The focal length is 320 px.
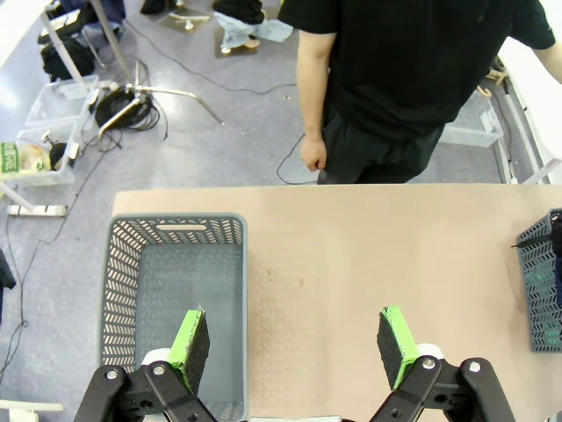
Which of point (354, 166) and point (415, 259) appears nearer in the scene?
point (415, 259)

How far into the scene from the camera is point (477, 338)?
0.505 m

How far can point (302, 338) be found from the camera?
0.513m

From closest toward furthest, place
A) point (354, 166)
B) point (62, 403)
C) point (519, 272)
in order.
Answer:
point (519, 272) < point (354, 166) < point (62, 403)

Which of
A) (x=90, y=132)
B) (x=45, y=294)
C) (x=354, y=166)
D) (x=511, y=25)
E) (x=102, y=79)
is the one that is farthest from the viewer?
(x=102, y=79)

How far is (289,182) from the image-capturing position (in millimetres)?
1582

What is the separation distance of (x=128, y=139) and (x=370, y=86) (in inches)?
59.64

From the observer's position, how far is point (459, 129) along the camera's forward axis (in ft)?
5.352

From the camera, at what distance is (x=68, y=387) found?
1146 mm

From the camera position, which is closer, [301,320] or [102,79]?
[301,320]

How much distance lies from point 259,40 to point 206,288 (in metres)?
1.991

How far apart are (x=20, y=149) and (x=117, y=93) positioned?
720 mm

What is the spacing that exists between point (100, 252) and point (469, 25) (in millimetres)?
1679

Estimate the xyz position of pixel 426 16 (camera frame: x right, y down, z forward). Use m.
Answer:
(0.244, -0.333, 0.426)

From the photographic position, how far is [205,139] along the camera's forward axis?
5.485 feet

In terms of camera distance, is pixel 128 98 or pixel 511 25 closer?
pixel 511 25

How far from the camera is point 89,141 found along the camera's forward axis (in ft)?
5.471

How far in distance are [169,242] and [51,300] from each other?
1.305 metres

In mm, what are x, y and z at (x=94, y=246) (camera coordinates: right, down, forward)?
(-957, 169, 1428)

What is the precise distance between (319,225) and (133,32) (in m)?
2.458

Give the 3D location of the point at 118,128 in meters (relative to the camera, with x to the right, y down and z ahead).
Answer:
(-0.978, -0.508, 1.699)

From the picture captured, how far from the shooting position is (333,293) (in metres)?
0.543

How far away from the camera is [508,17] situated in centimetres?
39.3
